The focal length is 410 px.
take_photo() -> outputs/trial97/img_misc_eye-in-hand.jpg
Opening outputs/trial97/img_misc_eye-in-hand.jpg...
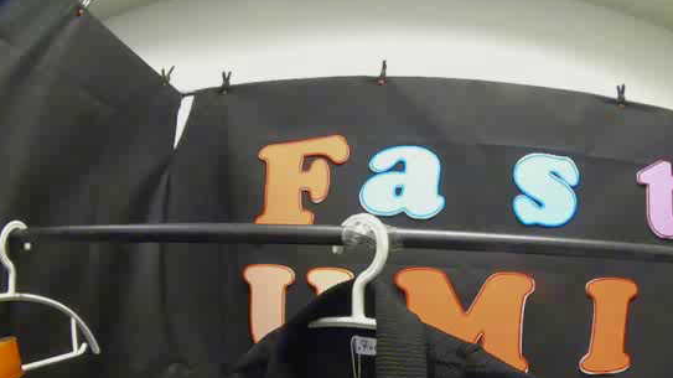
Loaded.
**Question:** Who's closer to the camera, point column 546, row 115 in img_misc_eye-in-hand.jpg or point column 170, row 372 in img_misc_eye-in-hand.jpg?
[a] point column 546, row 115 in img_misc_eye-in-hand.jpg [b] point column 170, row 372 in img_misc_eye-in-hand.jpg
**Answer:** [b]

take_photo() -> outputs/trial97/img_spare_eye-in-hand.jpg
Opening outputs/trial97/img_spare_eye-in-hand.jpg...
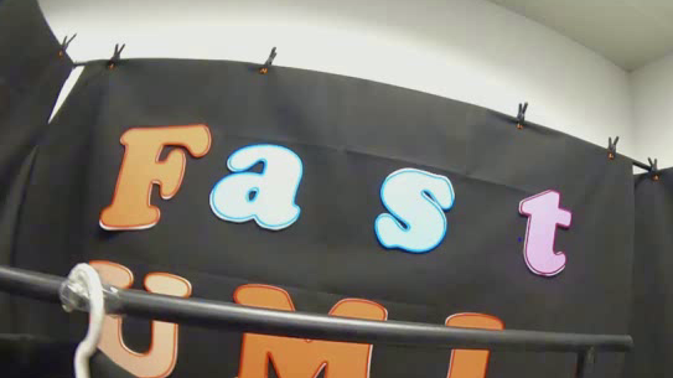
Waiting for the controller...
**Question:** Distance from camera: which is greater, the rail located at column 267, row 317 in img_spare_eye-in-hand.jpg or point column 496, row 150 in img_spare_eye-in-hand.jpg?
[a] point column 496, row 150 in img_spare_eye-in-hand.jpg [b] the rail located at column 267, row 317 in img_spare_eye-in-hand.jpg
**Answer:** [a]

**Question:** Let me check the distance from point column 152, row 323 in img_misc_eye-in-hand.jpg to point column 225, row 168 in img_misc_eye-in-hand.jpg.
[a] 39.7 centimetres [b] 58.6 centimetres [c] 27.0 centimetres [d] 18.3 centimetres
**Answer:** [b]

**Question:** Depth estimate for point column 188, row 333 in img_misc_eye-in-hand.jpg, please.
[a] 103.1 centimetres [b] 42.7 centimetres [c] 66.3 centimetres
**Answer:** [a]

